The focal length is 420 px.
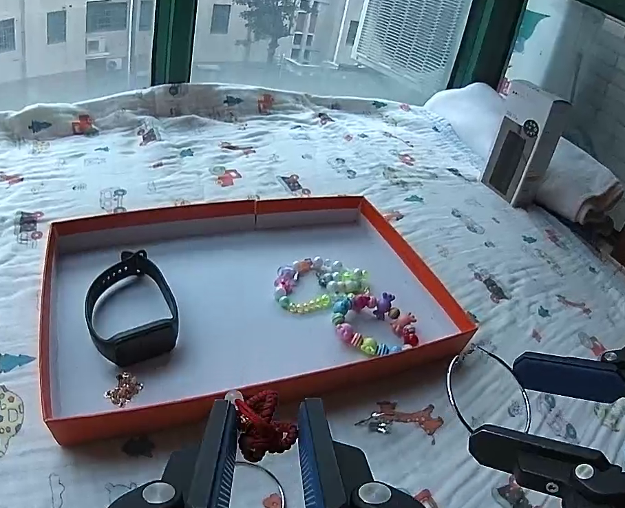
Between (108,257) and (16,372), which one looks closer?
(16,372)

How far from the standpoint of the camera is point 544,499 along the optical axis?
0.23 meters

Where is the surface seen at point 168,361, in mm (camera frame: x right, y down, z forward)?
(-95, 70, 262)

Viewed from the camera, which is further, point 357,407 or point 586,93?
point 586,93

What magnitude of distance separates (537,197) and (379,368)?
1.638 feet

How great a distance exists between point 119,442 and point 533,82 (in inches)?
46.24

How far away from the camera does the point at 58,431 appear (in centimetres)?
18.4

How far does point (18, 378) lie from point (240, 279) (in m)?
0.19

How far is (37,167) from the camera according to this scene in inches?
16.09

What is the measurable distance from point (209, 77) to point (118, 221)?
366mm

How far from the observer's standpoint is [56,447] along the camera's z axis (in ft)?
0.63

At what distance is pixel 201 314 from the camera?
0.985 ft

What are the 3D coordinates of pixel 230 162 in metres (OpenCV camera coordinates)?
(-0.098, -0.113, 0.500)

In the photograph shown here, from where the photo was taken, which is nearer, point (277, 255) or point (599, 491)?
point (599, 491)

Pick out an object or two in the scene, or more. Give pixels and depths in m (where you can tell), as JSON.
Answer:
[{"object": "red knotted cord ornament", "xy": [264, 430]}, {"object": "coloured bead bracelet", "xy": [349, 308]}, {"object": "small gold charm", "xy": [125, 391], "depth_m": 0.233}, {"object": "black wristband", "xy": [132, 316]}, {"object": "orange tray", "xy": [144, 422], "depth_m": 0.209}]

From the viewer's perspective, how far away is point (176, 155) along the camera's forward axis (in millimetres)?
479

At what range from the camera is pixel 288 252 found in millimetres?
381

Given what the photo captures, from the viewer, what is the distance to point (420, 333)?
33.3 centimetres
